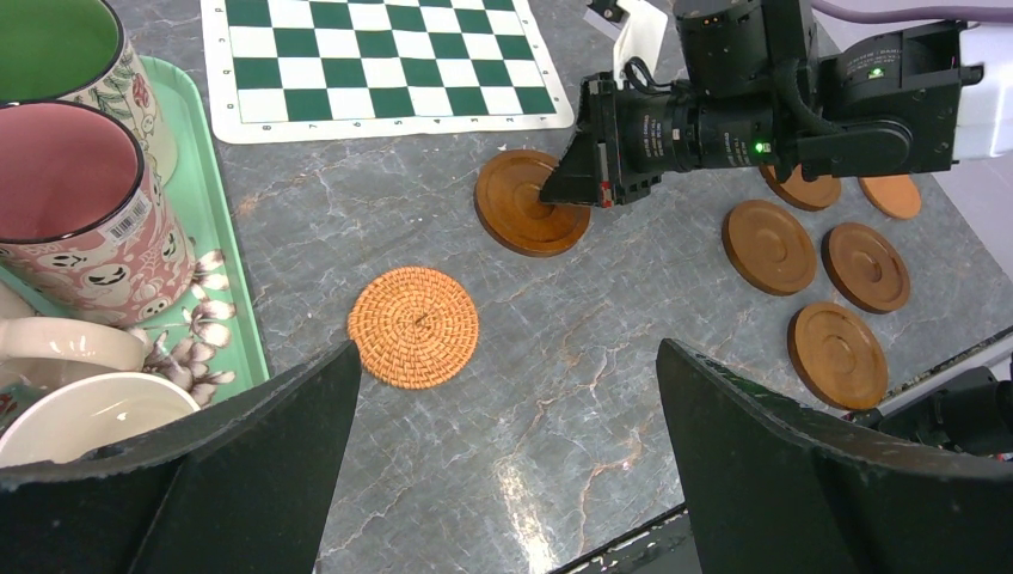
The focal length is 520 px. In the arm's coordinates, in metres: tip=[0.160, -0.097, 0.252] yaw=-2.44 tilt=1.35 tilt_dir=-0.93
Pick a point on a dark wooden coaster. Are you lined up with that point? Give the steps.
Dark wooden coaster: pixel (536, 227)
Spot straight below the gripper: (414, 465)
Gap right in the picture ≈ 0.090 m
Gap up in the picture ≈ 0.204 m
Picture right, in the arm's axes = (cos(yaw), sin(yaw)) = (cos(-2.44), sin(-2.44)) = (-0.764, -0.645)
Picture up, in the arm's axes = (-sin(yaw), cos(yaw)) = (0.645, -0.764)
Move = gap right * picture right + gap up * picture up = 0.090 * (-0.764, -0.645) + 0.204 * (0.645, -0.764) = (0.063, -0.214) m
Goal = tip + move = (0.160, -0.097) + (0.063, -0.214) = (0.223, -0.311) m
Distance to move = sqrt(0.063^2 + (-0.214)^2) = 0.223 m
Lined up (within 0.02 m)? 0.223 >= 0.02, so no
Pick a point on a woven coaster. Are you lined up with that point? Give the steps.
Woven coaster: pixel (412, 319)
Spot straight below the gripper: (414, 465)
Gap right in the picture ≈ -0.010 m
Gap up in the picture ≈ 0.106 m
Picture right, in the arm's axes = (cos(yaw), sin(yaw)) = (cos(-2.44), sin(-2.44)) = (-0.764, -0.645)
Picture up, in the arm's axes = (-sin(yaw), cos(yaw)) = (0.645, -0.764)
Move = gap right * picture right + gap up * picture up = -0.010 * (-0.764, -0.645) + 0.106 * (0.645, -0.764) = (0.076, -0.075) m
Goal = tip + move = (0.160, -0.097) + (0.076, -0.075) = (0.236, -0.172) m
Distance to move = sqrt(0.076^2 + (-0.075)^2) = 0.107 m
Lined up (within 0.02 m)? 0.107 >= 0.02, so no
